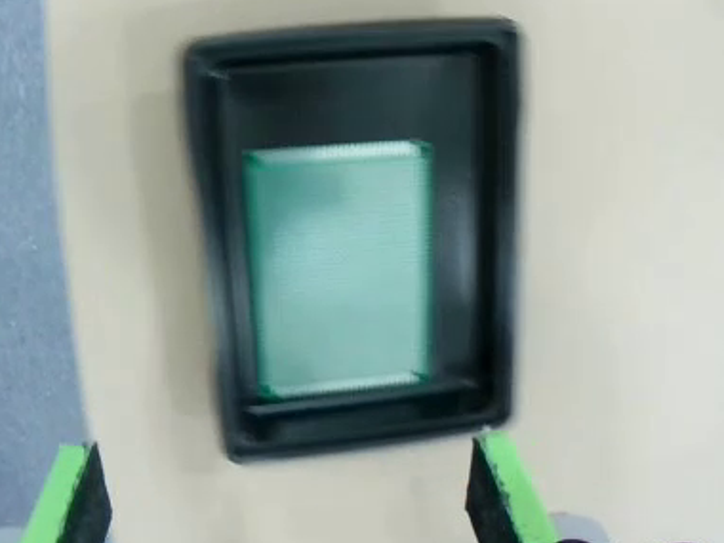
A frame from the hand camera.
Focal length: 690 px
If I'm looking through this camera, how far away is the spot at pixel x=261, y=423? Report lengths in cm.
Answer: 31 cm.
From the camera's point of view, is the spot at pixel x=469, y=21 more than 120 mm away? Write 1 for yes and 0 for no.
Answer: 1
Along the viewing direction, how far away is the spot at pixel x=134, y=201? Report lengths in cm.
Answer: 28 cm.
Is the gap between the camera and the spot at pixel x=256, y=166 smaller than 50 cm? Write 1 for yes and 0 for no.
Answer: 1
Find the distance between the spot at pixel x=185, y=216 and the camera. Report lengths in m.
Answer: 0.29 m.
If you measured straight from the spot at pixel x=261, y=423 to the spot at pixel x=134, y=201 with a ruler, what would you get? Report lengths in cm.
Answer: 12 cm.
